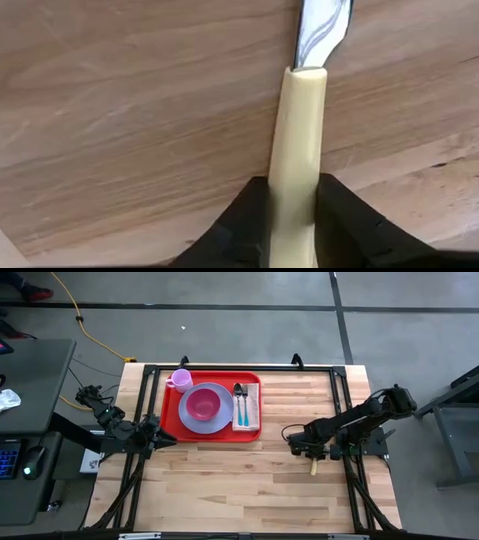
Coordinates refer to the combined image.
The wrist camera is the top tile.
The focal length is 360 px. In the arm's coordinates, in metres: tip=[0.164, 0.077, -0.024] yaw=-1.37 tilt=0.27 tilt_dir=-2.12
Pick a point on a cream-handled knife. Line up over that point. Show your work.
Cream-handled knife: at (295, 167)
Spot straight below the gripper: (288, 188)
Offset right in the picture: about -0.004 m
Offset up in the picture: about 0.019 m
Picture right, in the arm's axes = (cos(yaw), sin(yaw)) = (cos(-1.37), sin(-1.37)) = (0.199, -0.980)
Picture up, in the arm's axes = (-sin(yaw), cos(yaw)) = (0.980, 0.199)
Move = offset right * picture right + offset up * picture up = -0.004 * (0.199, -0.980) + 0.019 * (0.980, 0.199) = (0.018, 0.008) m
New position = tip + move = (0.164, 0.077) + (0.018, 0.008) = (0.182, 0.085) m
Length of the move = sqrt(0.018^2 + 0.008^2) = 0.01970 m
Lined up to begin with (within 0.02 m)? 0.01970 < 0.02, so yes
